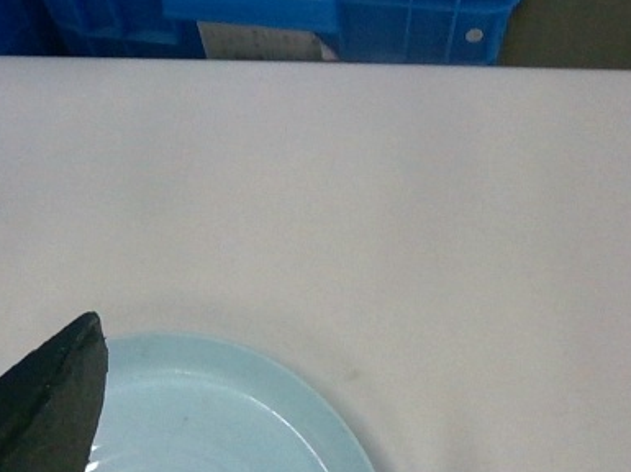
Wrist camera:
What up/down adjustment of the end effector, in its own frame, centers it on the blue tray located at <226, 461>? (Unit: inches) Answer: The up/down offset of the blue tray located at <226, 461> from the tool axis, in the gripper's frame, is 5.8 inches down.
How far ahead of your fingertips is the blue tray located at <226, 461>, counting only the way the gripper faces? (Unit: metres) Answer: Estimated 0.091 metres.
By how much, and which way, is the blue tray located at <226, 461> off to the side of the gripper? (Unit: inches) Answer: For the blue tray located at <226, 461>: 1.8 inches left.
